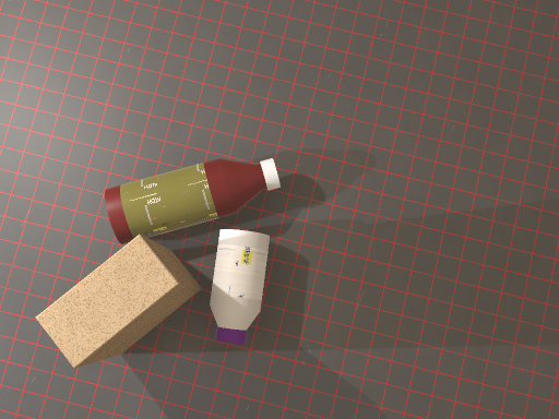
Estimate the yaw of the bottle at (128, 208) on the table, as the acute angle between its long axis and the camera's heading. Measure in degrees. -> 75
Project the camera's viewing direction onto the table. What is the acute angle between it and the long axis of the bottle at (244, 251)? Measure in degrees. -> 7
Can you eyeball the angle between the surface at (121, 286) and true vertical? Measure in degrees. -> 90
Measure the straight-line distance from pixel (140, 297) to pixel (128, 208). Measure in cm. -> 13.8
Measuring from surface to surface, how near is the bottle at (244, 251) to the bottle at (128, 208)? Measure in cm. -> 1.2
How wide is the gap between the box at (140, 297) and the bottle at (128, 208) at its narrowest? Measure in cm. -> 1.5
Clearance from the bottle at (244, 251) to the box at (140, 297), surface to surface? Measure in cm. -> 1.3
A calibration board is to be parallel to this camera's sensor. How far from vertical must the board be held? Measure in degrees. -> 82
